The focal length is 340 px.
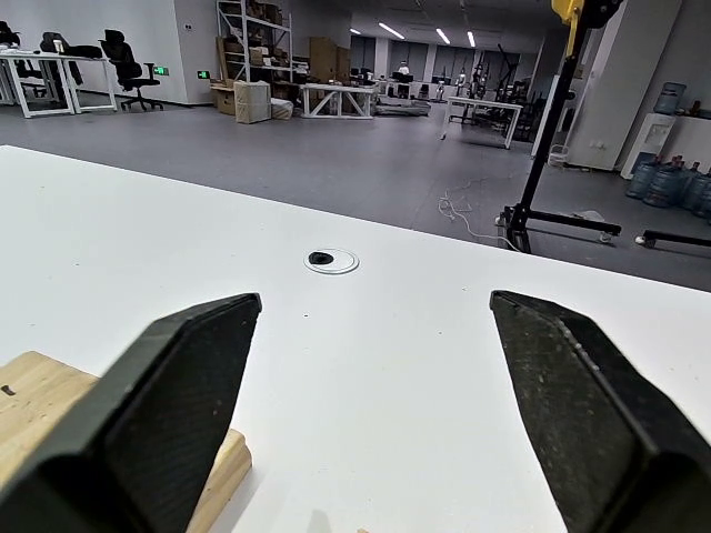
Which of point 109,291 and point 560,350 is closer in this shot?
point 560,350

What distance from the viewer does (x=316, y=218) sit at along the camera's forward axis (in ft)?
1.54

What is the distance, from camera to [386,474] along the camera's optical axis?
177 mm

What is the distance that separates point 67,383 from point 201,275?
159 millimetres

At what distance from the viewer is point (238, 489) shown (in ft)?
0.54

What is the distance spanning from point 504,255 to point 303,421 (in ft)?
1.05

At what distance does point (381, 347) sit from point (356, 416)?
6.5 centimetres

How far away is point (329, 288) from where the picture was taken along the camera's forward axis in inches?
12.68

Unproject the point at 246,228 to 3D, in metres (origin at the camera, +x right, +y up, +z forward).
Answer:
(-0.151, 0.068, 0.419)

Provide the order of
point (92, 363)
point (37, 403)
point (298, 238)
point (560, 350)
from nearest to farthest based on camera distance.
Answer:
point (560, 350), point (37, 403), point (92, 363), point (298, 238)

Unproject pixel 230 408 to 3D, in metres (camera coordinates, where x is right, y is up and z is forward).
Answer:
(-0.034, -0.031, 0.083)

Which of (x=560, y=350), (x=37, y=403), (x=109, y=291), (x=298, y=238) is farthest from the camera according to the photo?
(x=298, y=238)

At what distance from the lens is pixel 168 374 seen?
0.06m

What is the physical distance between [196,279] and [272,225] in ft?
0.46

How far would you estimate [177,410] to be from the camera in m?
0.06

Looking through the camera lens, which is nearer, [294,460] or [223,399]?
[223,399]

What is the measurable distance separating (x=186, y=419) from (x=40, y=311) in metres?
0.29

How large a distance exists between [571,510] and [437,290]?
0.906ft

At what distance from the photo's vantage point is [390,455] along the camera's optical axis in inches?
7.33

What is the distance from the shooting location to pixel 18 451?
141 mm

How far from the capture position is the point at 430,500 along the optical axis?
0.555 ft

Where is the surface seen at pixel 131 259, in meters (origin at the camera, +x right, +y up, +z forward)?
(-0.233, 0.023, 0.333)

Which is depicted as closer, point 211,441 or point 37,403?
point 211,441
